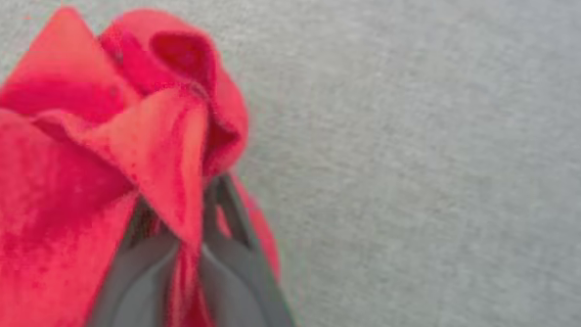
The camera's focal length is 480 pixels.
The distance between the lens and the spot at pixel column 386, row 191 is 19 centimetres.
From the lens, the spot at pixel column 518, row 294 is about 19 centimetres away.
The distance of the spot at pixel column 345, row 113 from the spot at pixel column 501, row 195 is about 6 centimetres.
